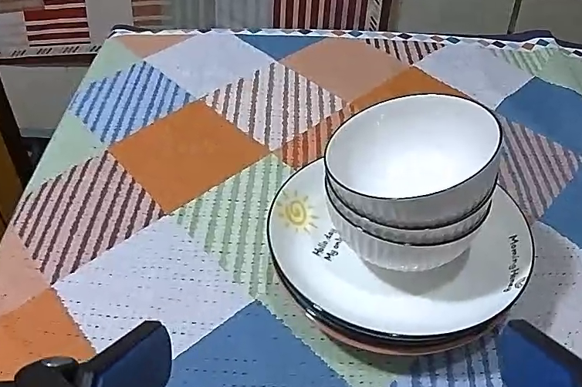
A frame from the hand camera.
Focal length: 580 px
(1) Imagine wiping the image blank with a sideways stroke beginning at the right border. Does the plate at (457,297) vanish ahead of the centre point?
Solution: Yes.
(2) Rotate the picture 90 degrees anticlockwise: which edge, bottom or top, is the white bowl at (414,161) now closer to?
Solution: Top.
